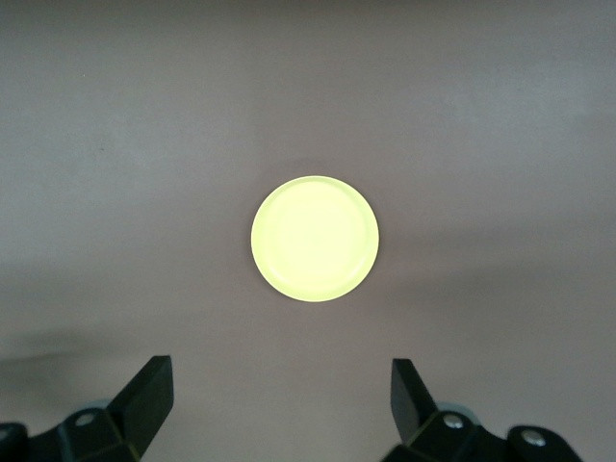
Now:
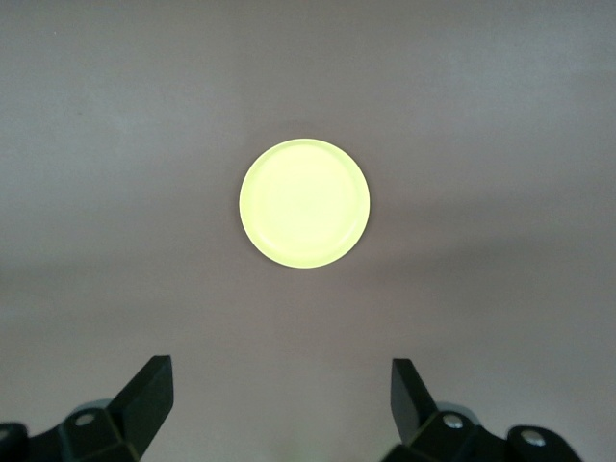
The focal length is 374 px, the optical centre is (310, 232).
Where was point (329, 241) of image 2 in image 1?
[338, 275]
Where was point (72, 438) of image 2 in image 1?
on the gripper
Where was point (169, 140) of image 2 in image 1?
[186, 175]
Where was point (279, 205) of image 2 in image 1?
[290, 239]
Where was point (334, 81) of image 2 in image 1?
[345, 121]
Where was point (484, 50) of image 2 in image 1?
[489, 94]
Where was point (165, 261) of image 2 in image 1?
[176, 292]
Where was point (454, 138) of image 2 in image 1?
[461, 176]
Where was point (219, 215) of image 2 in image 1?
[231, 248]
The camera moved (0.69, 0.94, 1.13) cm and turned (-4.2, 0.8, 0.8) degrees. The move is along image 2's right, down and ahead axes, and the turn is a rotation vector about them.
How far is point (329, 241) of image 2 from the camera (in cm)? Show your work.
Match in image 1: (338, 275)
Lens distortion: small
With the camera's turn undone = (338, 275) rotated by (4.2, -0.8, -0.8) degrees = (333, 247)
Shift in y = 247 − 241 = 6 px, too small to triangulate
Depth ≈ 55.0 cm
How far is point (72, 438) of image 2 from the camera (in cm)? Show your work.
Match in image 1: it moves with the camera, so can't triangulate
Depth ≈ 9.8 cm
